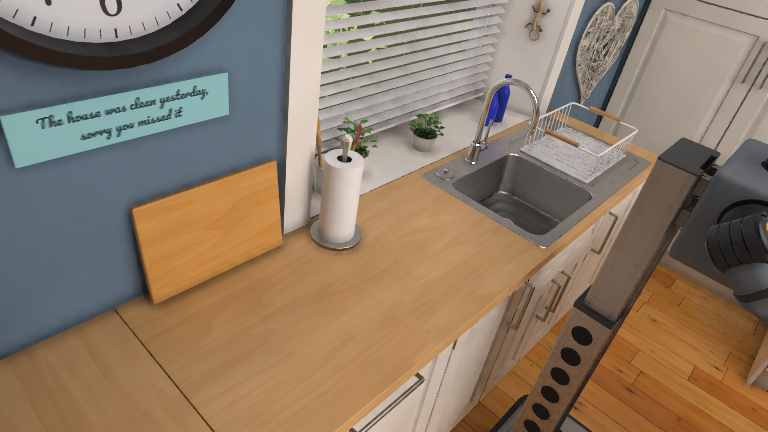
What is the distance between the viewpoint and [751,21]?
2.48m

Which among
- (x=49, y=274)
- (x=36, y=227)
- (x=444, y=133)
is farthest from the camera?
(x=444, y=133)

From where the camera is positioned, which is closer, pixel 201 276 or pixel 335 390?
pixel 335 390

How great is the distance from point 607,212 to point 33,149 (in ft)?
5.72

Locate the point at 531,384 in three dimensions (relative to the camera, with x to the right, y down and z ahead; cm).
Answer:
(65.3, 74.6, 233.5)

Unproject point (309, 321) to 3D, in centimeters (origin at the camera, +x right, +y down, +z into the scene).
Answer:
(-17.6, 25.0, 124.8)

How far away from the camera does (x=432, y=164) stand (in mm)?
1945

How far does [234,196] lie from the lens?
1268 millimetres

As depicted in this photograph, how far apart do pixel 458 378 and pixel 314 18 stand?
3.710 ft

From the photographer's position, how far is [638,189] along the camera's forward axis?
2.32 metres

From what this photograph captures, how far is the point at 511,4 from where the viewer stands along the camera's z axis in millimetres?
2245

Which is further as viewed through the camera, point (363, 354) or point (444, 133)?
point (444, 133)

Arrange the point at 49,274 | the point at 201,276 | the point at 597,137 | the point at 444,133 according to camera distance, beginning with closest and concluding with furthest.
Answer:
the point at 49,274, the point at 201,276, the point at 444,133, the point at 597,137

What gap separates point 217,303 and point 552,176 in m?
1.35

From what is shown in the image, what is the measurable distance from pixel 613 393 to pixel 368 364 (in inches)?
65.35

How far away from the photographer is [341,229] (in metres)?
1.45

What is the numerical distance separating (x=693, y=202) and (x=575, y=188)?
76.2 centimetres

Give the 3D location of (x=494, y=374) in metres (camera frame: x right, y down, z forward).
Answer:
(0.423, 0.607, 2.019)

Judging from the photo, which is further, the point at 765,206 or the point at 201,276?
the point at 201,276

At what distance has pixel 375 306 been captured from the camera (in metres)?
1.32

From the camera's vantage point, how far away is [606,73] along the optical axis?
2.89 metres

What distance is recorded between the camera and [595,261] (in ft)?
7.99

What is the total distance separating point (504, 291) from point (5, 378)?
1142 millimetres
